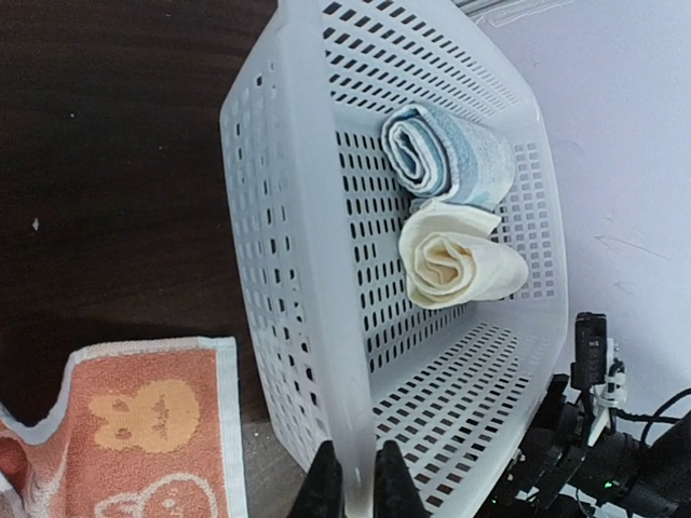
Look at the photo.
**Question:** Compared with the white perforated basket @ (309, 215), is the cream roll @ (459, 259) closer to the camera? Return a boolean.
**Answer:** false

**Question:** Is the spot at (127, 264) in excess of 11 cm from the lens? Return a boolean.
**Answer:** true

